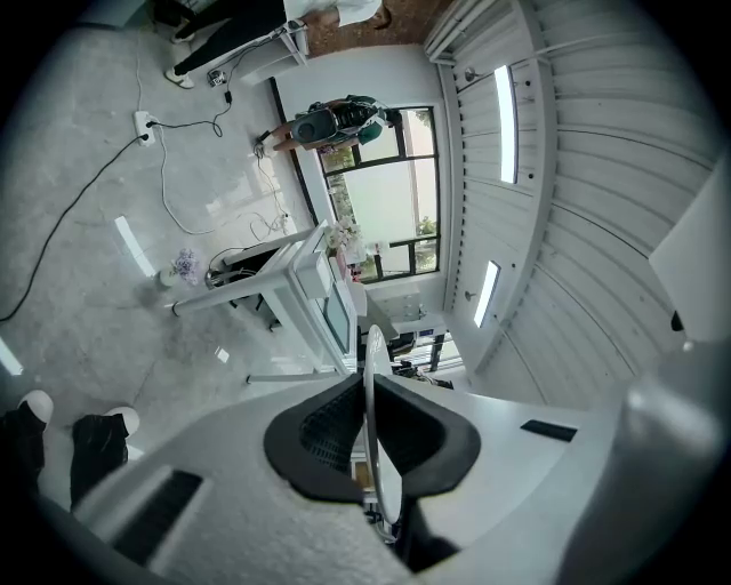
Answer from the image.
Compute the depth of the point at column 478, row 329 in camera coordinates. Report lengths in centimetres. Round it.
about 321 centimetres

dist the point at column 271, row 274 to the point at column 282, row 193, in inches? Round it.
about 83 inches

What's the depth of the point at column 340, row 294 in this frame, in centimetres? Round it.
about 103 centimetres

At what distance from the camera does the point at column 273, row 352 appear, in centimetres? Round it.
about 138 centimetres

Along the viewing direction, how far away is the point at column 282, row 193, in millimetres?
about 2045 millimetres

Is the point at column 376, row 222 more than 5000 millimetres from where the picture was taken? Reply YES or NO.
NO

